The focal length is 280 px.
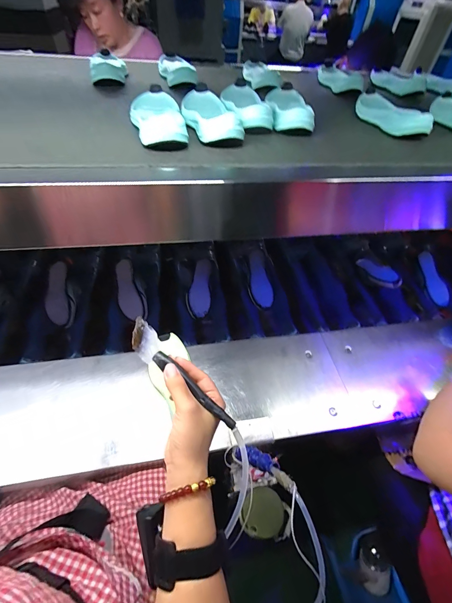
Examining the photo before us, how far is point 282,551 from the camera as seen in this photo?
30.82 inches

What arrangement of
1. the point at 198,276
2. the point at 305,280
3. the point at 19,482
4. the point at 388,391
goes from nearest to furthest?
the point at 19,482 → the point at 388,391 → the point at 198,276 → the point at 305,280

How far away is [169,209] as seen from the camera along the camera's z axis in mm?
561

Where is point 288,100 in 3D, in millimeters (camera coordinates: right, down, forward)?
(139, -445, 618)

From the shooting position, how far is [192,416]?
28.9 centimetres

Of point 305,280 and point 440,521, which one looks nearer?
point 440,521

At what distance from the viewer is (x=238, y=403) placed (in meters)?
0.606

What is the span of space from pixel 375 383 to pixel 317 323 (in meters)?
0.296

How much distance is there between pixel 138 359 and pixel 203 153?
1.477ft

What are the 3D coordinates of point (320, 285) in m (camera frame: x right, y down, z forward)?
(0.322, -0.053, 0.954)

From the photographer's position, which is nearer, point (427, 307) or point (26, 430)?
point (26, 430)

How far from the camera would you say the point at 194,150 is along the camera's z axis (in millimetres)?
445

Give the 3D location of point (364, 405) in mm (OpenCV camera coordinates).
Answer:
(314, 236, 632)

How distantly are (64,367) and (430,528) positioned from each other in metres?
0.816

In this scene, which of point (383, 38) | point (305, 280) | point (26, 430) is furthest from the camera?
point (383, 38)

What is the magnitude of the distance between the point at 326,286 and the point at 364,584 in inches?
35.02

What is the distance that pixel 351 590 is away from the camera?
33.90 inches

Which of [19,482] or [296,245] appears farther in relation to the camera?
[296,245]

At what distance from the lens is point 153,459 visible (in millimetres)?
529

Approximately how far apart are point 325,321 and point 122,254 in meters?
0.721

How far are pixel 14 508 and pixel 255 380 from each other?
51.1cm

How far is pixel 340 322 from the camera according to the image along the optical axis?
2.932 ft

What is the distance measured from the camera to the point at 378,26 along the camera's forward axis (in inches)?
42.38
